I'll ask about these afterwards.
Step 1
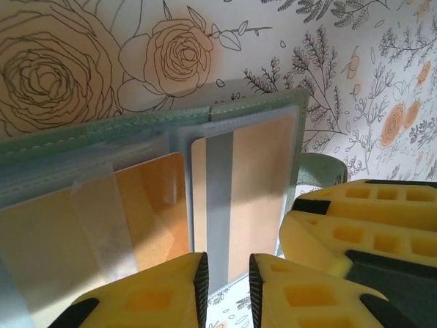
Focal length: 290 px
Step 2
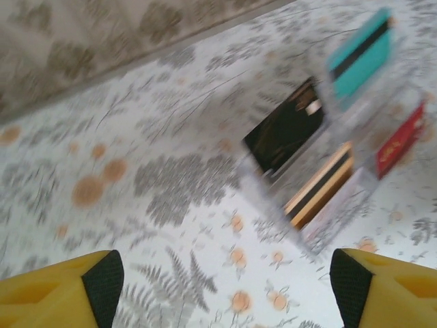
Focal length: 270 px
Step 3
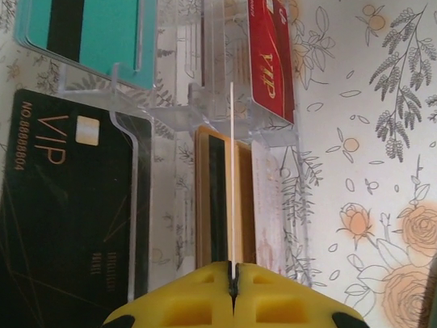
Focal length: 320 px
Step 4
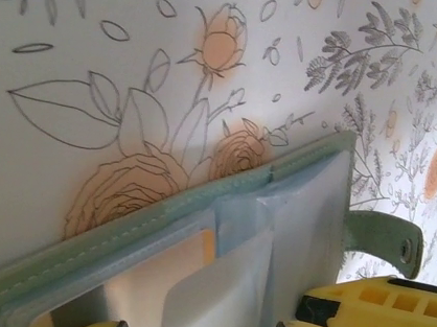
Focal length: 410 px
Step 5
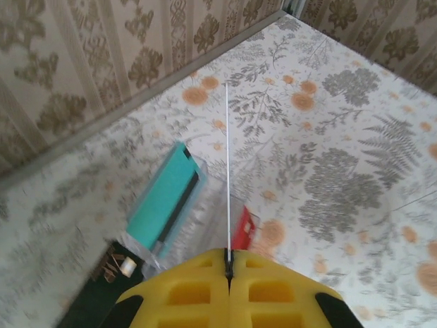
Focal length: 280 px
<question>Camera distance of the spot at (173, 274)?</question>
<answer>73 millimetres</answer>
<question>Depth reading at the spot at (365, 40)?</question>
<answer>599 millimetres</answer>
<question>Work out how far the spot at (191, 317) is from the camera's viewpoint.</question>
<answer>57 millimetres</answer>
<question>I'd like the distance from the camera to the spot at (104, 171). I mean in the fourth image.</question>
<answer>95 millimetres</answer>
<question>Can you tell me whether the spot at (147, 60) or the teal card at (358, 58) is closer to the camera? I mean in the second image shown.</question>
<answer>The teal card at (358, 58)</answer>
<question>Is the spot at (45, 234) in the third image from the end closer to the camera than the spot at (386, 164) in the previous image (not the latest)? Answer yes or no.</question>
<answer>Yes</answer>
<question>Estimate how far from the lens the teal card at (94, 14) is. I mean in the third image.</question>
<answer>133 millimetres</answer>
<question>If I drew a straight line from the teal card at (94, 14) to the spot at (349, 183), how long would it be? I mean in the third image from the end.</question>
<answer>164 millimetres</answer>
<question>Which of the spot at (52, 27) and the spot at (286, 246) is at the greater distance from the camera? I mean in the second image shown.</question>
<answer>The spot at (52, 27)</answer>
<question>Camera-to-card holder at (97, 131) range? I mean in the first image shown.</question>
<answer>86 millimetres</answer>
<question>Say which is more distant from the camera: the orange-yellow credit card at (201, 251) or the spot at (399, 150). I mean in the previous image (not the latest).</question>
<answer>The spot at (399, 150)</answer>
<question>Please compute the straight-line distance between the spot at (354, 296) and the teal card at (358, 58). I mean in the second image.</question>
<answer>226 millimetres</answer>
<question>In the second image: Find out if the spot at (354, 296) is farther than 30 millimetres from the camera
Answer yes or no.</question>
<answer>Yes</answer>
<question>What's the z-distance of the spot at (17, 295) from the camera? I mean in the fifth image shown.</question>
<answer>272 millimetres</answer>
